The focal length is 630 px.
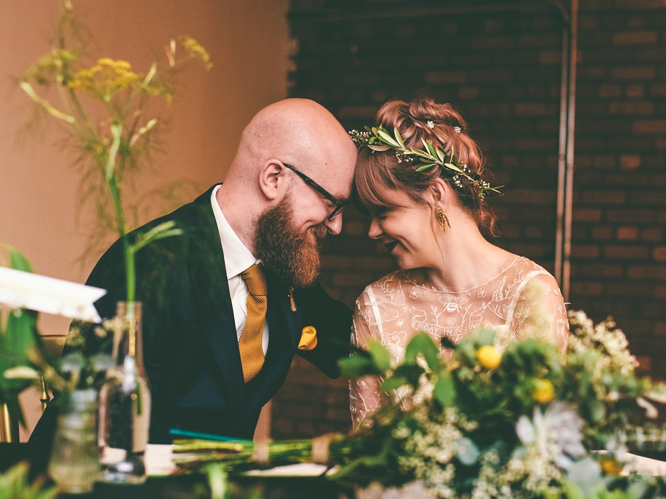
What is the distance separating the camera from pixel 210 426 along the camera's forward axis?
1701 mm

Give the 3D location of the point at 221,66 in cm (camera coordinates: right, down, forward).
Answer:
(-56, -91, 314)

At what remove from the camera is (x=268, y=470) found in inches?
40.1

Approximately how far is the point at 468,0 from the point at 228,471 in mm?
3176

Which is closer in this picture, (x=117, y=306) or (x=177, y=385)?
(x=117, y=306)

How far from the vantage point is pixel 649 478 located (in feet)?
2.85

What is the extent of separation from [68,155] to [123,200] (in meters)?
0.32

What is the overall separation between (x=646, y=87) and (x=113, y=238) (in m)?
2.75

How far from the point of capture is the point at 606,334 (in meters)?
0.86

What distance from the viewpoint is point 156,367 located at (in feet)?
4.94

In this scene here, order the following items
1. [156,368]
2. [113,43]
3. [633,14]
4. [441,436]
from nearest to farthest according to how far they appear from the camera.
[441,436] → [156,368] → [113,43] → [633,14]

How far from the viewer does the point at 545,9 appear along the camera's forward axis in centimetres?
340

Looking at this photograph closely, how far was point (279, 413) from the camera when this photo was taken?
12.5ft

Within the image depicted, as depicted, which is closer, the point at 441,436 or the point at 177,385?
the point at 441,436

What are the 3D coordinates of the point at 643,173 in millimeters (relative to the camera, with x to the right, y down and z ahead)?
(1615, -397, 3313)

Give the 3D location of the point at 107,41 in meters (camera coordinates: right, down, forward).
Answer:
(-0.82, -0.76, 2.30)

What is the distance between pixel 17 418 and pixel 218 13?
259 cm

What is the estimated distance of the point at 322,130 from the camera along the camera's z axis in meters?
1.84

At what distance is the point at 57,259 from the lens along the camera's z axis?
83.0 inches

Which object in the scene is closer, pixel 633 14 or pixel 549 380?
pixel 549 380

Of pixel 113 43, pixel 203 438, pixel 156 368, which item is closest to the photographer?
pixel 203 438

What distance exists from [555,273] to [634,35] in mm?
1302

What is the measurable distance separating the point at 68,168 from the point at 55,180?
60 mm
